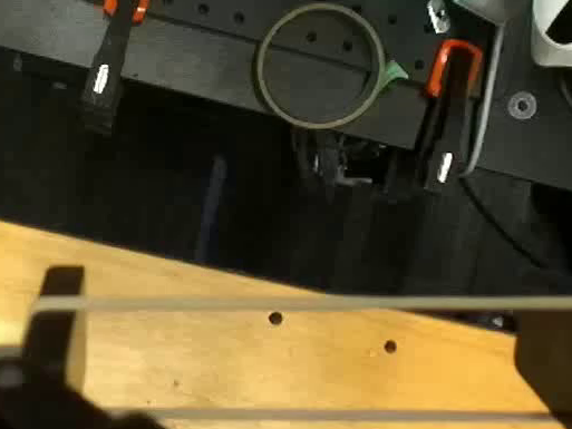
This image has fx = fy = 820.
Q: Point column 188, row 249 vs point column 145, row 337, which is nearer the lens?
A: Point column 145, row 337.
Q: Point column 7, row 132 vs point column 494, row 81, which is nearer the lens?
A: Point column 494, row 81.
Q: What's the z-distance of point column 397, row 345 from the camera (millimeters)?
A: 578 mm.
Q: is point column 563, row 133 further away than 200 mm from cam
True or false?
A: True.
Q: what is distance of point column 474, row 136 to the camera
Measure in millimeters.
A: 569 mm.
